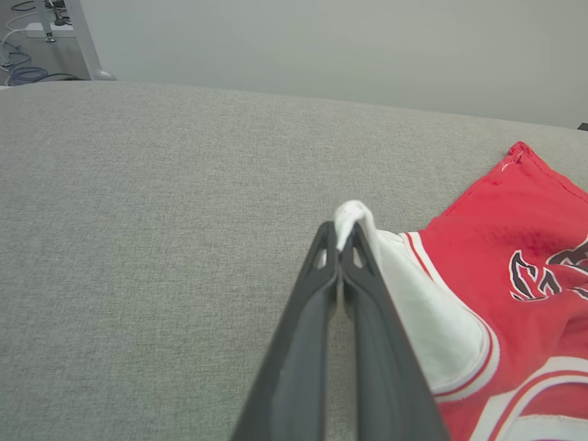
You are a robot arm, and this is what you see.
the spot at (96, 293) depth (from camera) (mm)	205
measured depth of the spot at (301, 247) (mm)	236
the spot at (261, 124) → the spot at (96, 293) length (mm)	230
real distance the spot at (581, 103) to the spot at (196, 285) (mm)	922
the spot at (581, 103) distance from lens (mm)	619
